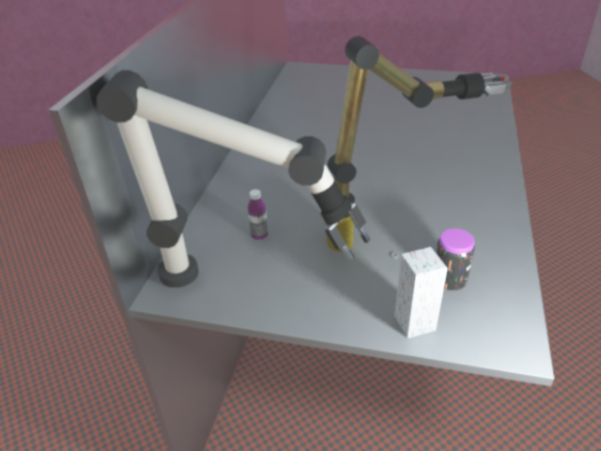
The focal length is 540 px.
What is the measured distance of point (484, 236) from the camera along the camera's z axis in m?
1.54

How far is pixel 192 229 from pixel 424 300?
737 mm

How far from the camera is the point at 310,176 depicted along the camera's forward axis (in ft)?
3.95

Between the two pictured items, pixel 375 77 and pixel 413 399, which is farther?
pixel 375 77

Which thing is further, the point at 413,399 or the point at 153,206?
the point at 413,399

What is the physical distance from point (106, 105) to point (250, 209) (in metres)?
0.51

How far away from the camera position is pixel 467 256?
130.2 centimetres

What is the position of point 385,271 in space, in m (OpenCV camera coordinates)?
(0.226, 0.121, 1.442)

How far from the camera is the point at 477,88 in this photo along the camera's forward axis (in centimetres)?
153.9

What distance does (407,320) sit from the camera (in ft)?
4.08

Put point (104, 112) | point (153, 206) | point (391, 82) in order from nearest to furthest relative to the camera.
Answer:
1. point (104, 112)
2. point (153, 206)
3. point (391, 82)

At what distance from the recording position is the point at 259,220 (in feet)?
4.98

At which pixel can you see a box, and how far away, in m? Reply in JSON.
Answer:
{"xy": [419, 291], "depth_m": 1.172}

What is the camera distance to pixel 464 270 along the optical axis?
1.33 meters

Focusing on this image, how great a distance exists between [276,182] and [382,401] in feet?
3.38

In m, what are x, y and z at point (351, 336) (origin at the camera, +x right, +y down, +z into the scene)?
(0.120, 0.261, 1.272)

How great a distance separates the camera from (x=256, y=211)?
1.50m

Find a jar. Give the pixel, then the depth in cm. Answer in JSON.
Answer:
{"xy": [455, 256], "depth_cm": 130.0}

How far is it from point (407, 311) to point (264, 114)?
1.20 metres

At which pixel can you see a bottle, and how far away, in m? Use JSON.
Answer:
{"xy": [257, 215], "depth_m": 1.506}
